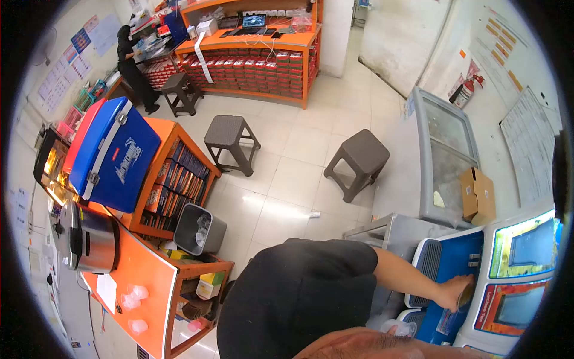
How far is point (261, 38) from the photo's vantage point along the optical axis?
124.8 cm

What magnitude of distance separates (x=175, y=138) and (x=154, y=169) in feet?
0.80

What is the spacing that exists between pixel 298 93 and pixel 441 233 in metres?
1.69

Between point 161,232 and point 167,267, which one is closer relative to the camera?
point 167,267

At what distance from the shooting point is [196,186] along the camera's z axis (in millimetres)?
1374

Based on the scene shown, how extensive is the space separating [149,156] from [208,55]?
5.293 feet

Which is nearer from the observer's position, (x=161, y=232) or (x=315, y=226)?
(x=161, y=232)

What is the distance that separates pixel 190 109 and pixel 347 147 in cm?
195.1

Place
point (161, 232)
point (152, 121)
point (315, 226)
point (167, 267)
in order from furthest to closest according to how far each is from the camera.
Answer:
point (315, 226) > point (161, 232) > point (152, 121) > point (167, 267)

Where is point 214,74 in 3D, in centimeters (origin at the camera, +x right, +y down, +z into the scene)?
(-83.6, -115.3, 169.7)

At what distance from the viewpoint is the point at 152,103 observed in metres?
2.17

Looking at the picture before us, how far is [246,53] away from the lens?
152.9 cm

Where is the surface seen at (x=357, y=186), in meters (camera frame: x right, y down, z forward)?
(0.490, 0.064, 1.250)

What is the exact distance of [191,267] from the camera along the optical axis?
71.3cm

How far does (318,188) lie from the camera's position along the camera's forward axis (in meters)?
1.61

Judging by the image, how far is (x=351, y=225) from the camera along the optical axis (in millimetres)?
1431

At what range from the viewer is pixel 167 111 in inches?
80.28

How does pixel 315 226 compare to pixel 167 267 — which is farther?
pixel 315 226

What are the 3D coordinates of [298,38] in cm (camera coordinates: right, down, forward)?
(8.0, -117.2, 122.3)

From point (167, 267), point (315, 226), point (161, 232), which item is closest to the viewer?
point (167, 267)

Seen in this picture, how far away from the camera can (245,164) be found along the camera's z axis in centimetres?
152.3

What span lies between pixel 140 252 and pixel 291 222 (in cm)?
116.7

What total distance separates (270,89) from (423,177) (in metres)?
1.62
